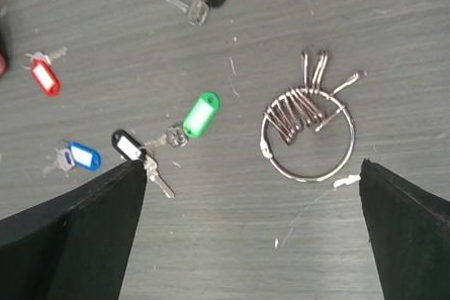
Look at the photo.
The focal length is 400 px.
(1) Moving a pointer rightward across the image, is the blue-tagged key at 87,159 reached after the green-tagged key at 199,116?
Solution: no
(2) Which side of the photo, bottom or top, should a crop start from so that the red-tagged key at 40,70 disappears before the green-tagged key at 199,116?
Solution: top
(3) Which side of the green-tagged key at 199,116, right or left, should a spoon go if it must sit between the green-tagged key at 199,116 and the blue-tagged key at 87,159 in the picture?
Solution: left
